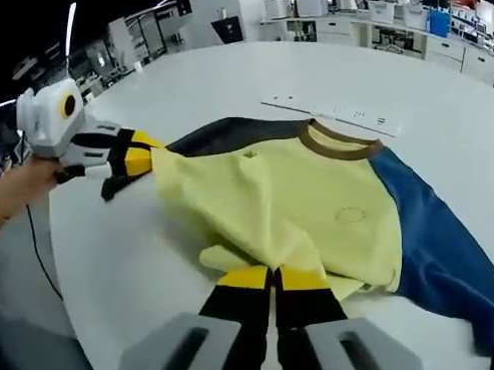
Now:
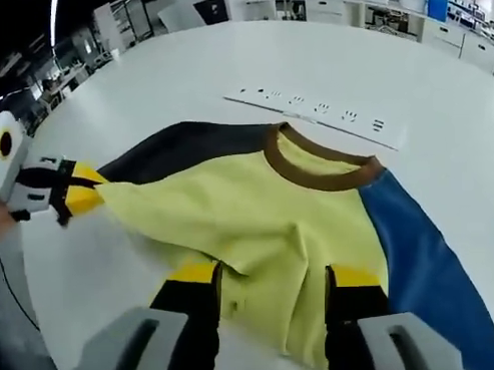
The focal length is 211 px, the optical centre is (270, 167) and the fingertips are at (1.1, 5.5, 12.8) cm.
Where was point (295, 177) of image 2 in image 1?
[322, 152]
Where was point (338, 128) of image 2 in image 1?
[351, 123]
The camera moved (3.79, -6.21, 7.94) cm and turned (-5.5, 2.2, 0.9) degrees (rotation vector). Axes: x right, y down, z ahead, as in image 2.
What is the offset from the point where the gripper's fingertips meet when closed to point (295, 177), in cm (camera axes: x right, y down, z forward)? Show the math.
In image 1: (322, 152)
Lens distortion: small
With the camera's turn undone = (322, 152) rotated by (5.5, -2.2, -0.9) degrees = (314, 131)
Disparity in y = 131 - 177 = -46 px
Pixels from centre = 131 - 167 = -36 px
Depth = (focal length · move down - pixels from centre · move ahead) / disparity = (211 · (-6.21) - (-36) · 7.94) / (-46) = (-1310.31 - (-285.84)) / (-46) = -1024.47 / (-46) = 22.3 cm
Right of the camera = (x - centre x) · depth / focal length = (295 - 270) · 22.3 / 211 = 2.6 cm
Down from the camera = (y - centre y) · depth / focal length = (177 - 167) · 22.3 / 211 = 1.1 cm
From the fingertips = (right, down, depth) - fingertips = (2.6, 1.1, 22.3) - (1.1, 5.5, 12.8) = (1.5, -4.4, 9.5) cm
Is that point where the fingertips would close? no
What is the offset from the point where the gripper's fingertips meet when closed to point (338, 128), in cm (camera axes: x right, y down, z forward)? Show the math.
In image 1: (351, 123)
Lens distortion: too large to triangulate
Estimated depth ≈ 26.5 cm
Right of the camera ≈ 8.9 cm
Down from the camera ≈ -5.1 cm
From the fingertips = (right, down, depth) - fingertips = (8.9, -5.1, 26.5) - (1.1, 5.5, 12.8) = (7.8, -10.6, 13.7) cm
Is that point where the fingertips would close? no
